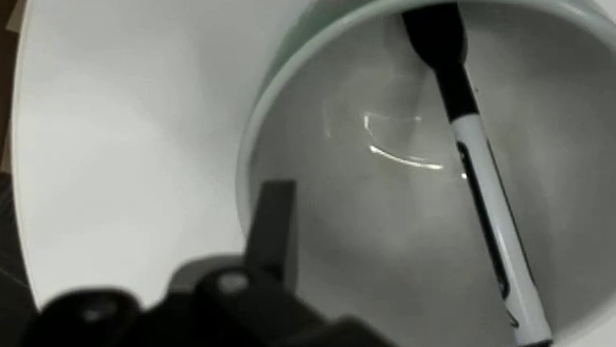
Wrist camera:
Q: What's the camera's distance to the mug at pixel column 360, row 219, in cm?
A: Roughly 27.1 cm from the viewpoint.
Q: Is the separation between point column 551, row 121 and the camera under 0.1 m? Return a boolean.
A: false
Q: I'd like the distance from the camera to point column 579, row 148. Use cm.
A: It's about 25.8 cm away.
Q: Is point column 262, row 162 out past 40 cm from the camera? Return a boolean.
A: false
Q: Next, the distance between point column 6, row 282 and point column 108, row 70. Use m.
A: Best guess: 1.067 m.
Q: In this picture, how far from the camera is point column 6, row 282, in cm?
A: The camera is 125.9 cm from point column 6, row 282.
